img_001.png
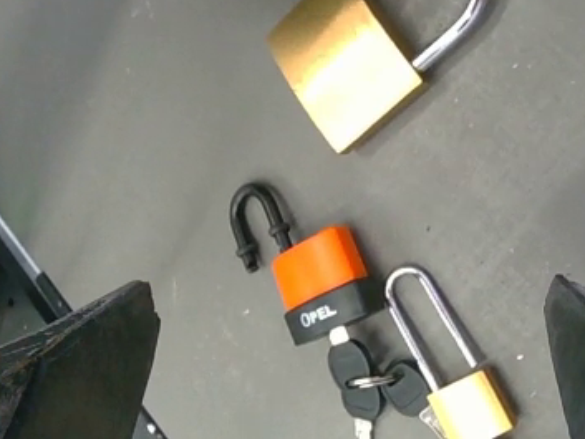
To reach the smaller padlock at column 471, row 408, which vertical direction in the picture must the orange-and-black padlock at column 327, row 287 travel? down
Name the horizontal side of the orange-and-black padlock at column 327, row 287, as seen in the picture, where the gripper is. right
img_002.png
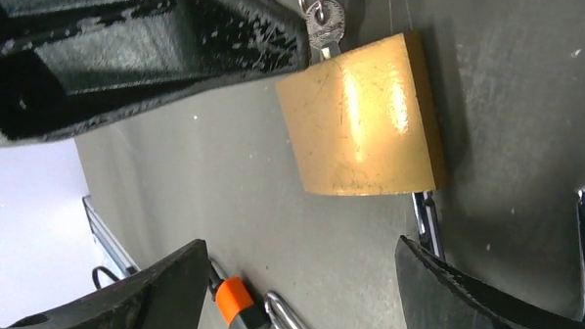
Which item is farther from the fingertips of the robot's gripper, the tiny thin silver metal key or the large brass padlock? the tiny thin silver metal key
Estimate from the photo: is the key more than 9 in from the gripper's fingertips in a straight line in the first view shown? nope
